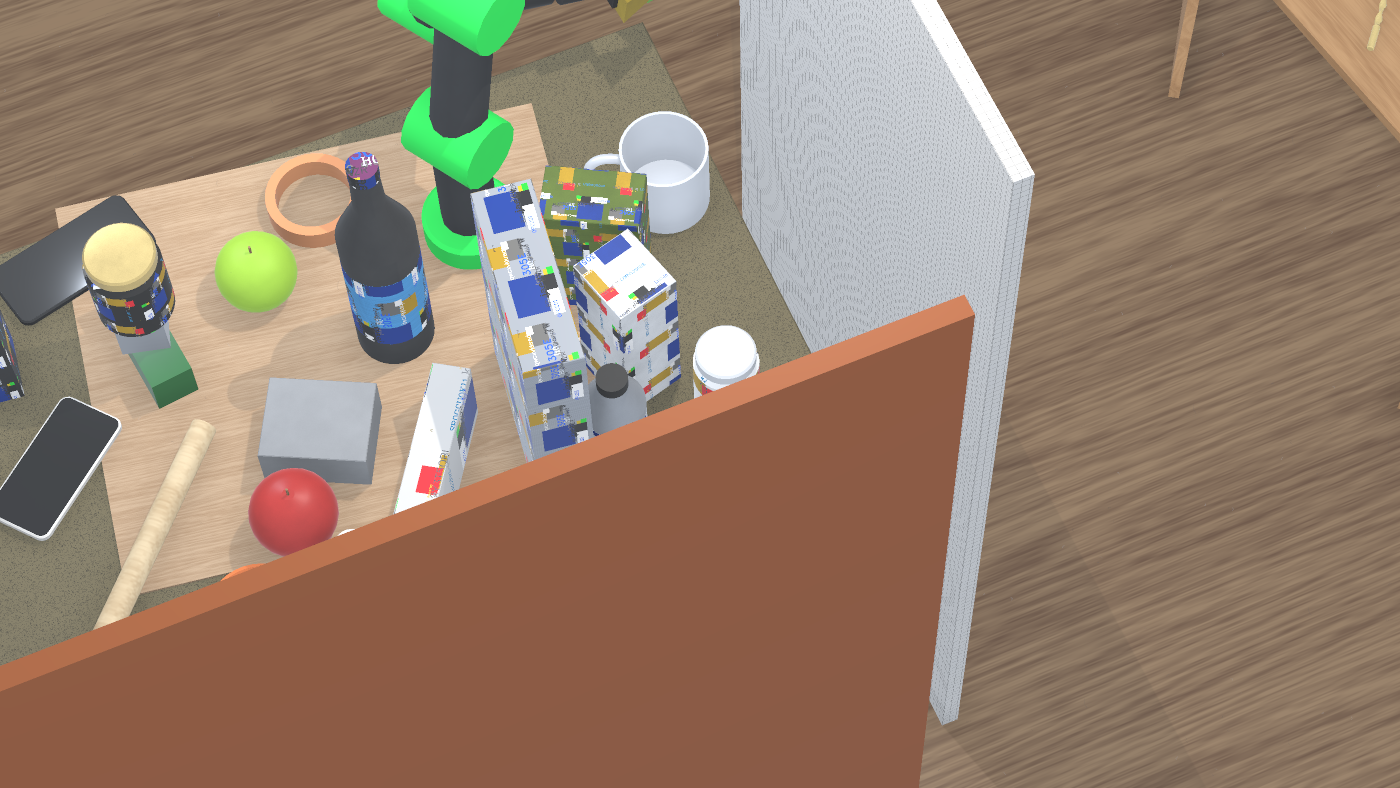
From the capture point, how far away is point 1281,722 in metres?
3.678

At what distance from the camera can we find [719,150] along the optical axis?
4066 mm

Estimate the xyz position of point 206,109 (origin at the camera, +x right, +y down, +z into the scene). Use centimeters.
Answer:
(-64.5, -37.2, 411.0)

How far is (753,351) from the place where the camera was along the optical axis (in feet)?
9.568

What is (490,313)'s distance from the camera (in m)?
2.978

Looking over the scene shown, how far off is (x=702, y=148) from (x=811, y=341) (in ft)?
1.754

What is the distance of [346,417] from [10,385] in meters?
0.336

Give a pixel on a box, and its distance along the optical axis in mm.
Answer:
(629,313), 2876 mm

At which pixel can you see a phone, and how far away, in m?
[56, 467], 3.012 m

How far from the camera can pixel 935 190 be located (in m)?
2.865

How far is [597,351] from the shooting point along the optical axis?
299.8 centimetres

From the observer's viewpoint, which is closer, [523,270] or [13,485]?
[523,270]

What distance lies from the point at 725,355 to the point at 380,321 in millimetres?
339

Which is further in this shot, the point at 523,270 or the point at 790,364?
the point at 523,270

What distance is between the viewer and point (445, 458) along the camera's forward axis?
2918 mm

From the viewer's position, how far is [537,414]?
279.9 centimetres

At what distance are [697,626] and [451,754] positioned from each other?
0.816ft

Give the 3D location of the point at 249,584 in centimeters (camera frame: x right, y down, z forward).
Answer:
(-34.3, 14.5, 239.3)
